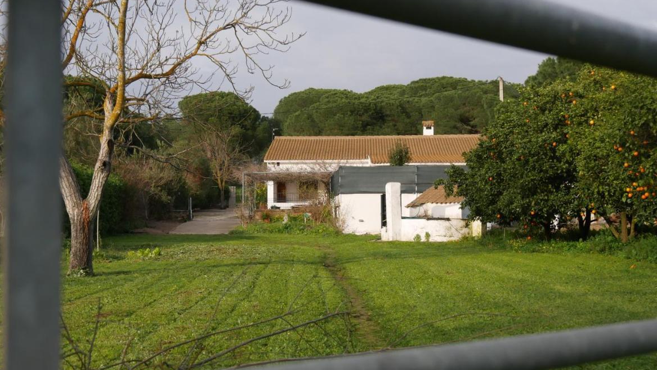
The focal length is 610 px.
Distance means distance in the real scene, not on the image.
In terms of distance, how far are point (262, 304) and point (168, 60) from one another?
5.77 metres

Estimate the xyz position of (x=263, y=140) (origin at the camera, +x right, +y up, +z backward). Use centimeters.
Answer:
(-458, 314, -4323)

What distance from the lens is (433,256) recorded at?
13909mm

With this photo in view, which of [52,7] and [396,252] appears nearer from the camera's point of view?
[52,7]

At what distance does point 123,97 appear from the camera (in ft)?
36.1

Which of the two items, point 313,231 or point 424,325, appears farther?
point 313,231

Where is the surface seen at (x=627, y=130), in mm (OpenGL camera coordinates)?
(4711, 860, -9595)

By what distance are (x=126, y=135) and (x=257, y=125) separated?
23250 mm

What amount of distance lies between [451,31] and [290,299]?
8.01 meters

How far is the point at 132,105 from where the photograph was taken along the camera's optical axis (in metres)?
11.6

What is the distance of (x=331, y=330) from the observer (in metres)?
6.06

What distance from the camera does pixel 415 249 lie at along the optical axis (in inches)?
624

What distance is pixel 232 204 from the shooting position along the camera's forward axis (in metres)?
44.3

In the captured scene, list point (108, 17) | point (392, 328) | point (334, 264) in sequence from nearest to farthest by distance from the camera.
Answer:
point (392, 328)
point (108, 17)
point (334, 264)

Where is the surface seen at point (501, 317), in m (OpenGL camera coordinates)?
(1.82, -1.40, -6.43)

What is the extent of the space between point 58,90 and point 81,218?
12.0 m

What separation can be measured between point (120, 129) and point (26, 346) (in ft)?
42.4

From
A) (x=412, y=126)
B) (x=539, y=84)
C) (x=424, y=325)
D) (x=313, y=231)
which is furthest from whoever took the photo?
(x=412, y=126)

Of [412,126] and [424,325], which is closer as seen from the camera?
[424,325]

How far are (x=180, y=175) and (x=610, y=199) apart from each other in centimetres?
2435

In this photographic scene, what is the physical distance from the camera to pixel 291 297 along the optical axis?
8.38 m

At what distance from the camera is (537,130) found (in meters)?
14.3

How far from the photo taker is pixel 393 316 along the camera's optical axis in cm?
684
